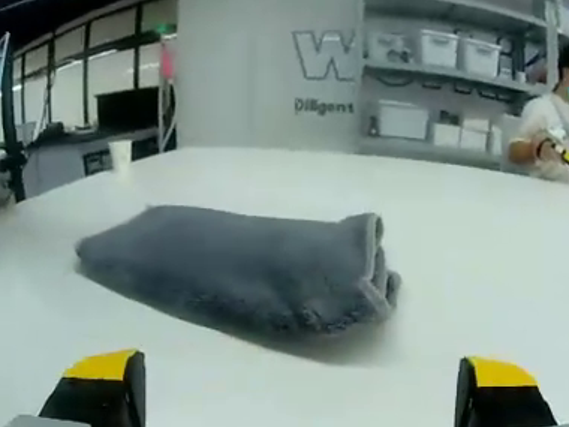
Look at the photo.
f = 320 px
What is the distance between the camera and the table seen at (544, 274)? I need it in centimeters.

about 30.5cm

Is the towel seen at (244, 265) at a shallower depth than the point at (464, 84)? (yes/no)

yes

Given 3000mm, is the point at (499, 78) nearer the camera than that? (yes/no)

yes

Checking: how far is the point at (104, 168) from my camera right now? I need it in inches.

about 85.1in

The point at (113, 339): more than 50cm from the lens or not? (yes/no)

no

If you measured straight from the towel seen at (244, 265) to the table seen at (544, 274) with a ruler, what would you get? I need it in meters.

about 0.376m

